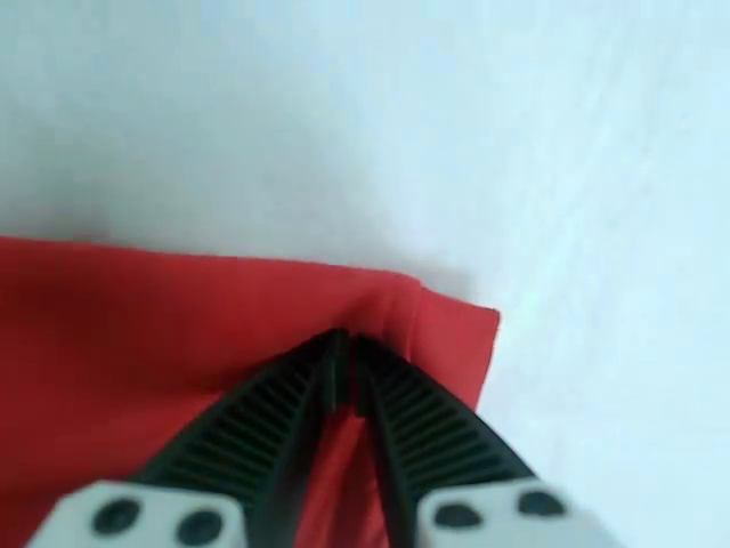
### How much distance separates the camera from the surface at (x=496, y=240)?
~11.6 centimetres

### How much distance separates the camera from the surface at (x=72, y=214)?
~11.8 centimetres

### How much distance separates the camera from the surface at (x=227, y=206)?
~11.4 centimetres

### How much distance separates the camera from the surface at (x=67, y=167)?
~11.4 centimetres

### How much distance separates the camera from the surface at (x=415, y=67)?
~10.3 centimetres

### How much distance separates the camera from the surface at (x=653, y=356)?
~12.5 centimetres

